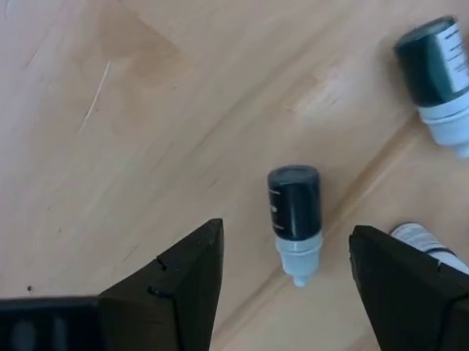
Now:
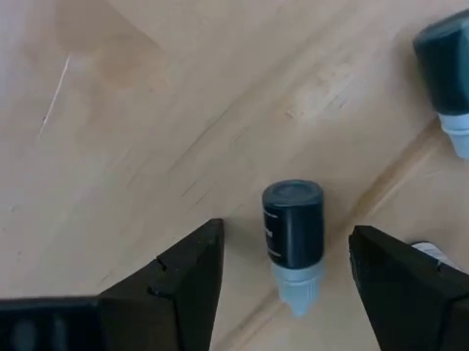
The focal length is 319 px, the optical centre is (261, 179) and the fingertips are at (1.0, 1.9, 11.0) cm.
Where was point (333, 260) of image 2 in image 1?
[332, 240]
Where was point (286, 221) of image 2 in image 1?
[288, 197]
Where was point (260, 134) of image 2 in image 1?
[265, 126]
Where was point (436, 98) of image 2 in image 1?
[413, 93]
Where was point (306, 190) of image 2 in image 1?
[305, 172]
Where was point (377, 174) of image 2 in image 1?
[367, 161]
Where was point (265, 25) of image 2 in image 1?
[267, 34]
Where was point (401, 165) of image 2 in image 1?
[387, 153]
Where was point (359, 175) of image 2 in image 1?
[351, 160]
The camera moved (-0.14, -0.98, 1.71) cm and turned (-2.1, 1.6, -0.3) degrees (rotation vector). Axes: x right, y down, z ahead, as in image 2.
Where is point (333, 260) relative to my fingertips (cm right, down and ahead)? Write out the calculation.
Match in image 1: (332, 240)
Lens distortion: small
Without the rotation = (332, 240) rotated by (2.1, -1.6, 0.3) degrees = (322, 228)
Parallax in y = 228 - 260 = -32 px
Pixels from centre = 228 - 179 = 49 px
Depth = (focal length * move down - pixels from centre * move ahead) / parallax = (319 * (-0.98) - 49 * 1.71) / (-32) = (-312.62 - 83.79) / (-32) = -396.41 / (-32) = 12.4 cm
Right of the camera = (x - centre x) * depth / focal length = (333 - 261) * 12.4 / 319 = 2.8 cm
Down from the camera = (y - centre y) * depth / focal length = (260 - 179) * 12.4 / 319 = 3.1 cm
Offset = (right, down, depth) - fingertips = (2.8, 3.1, 12.4) - (1.0, 1.9, 11.0) = (1.8, 1.2, 1.4) cm
Would the fingertips close on that exact spot? maybe
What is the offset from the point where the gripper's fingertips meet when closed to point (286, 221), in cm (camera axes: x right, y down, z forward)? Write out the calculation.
Match in image 1: (288, 197)
Lens distortion: small
Without the rotation = (288, 197) rotated by (2.1, -1.6, 0.3) degrees = (279, 185)
Parallax in y = 185 - 221 = -36 px
Pixels from centre = 185 - 179 = 6 px
Depth = (focal length * move down - pixels from centre * move ahead) / parallax = (319 * (-0.98) - 6 * 1.71) / (-36) = (-312.62 - 10.26) / (-36) = -322.88 / (-36) = 9.0 cm
Right of the camera = (x - centre x) * depth / focal length = (286 - 261) * 9.0 / 319 = 0.7 cm
Down from the camera = (y - centre y) * depth / focal length = (221 - 179) * 9.0 / 319 = 1.2 cm
Offset = (right, down, depth) - fingertips = (0.7, 1.2, 9.0) - (1.0, 1.9, 11.0) = (-0.3, -0.7, -2.0) cm
Would the fingertips close on that exact spot? maybe
